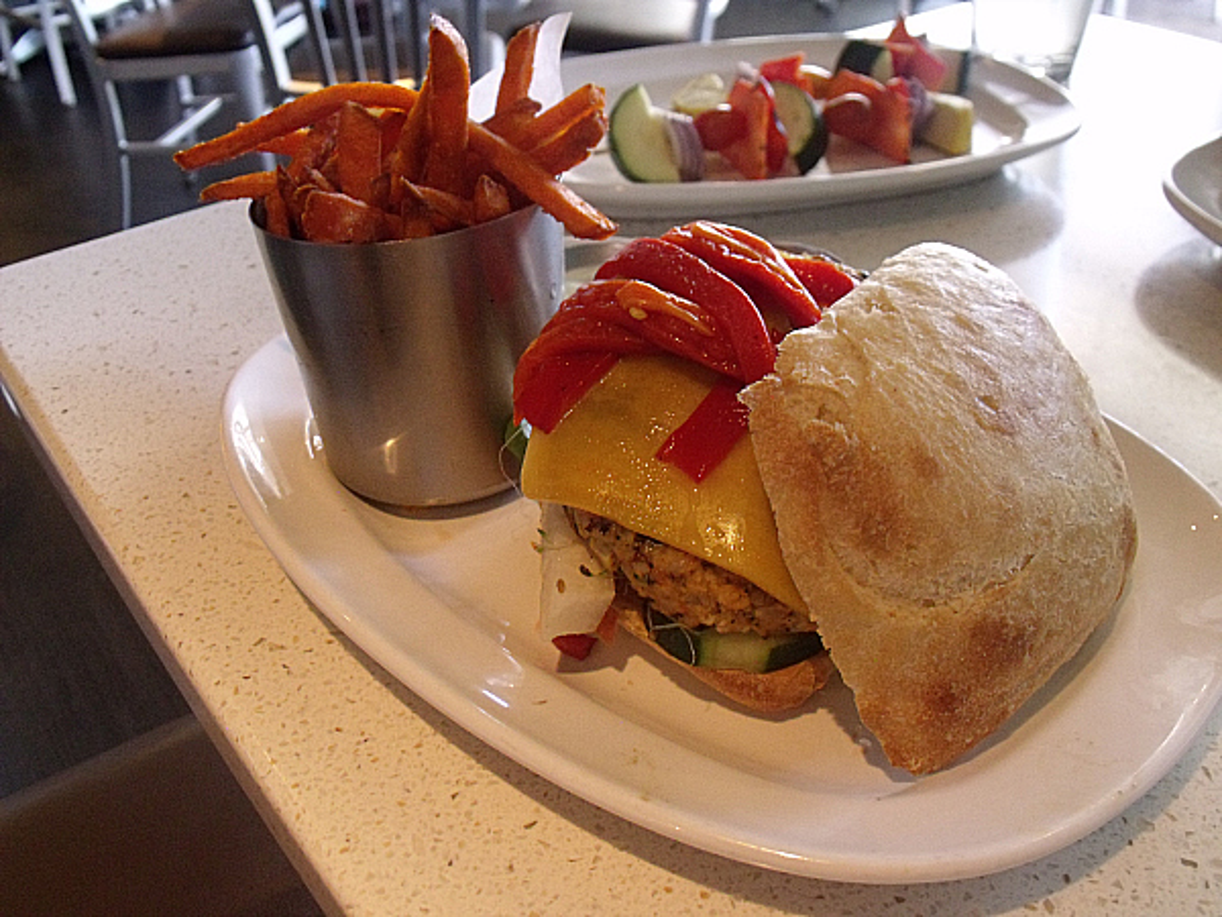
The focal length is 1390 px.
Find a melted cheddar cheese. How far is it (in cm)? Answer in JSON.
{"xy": [652, 486], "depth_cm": 33.8}
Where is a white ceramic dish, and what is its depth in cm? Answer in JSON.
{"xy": [844, 168], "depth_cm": 61.4}
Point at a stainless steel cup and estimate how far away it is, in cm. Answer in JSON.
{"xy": [418, 351], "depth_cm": 37.8}
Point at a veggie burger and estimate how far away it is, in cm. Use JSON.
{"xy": [825, 479], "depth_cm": 30.6}
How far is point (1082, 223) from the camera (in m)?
0.57
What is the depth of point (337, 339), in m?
0.38
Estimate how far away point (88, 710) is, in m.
0.64
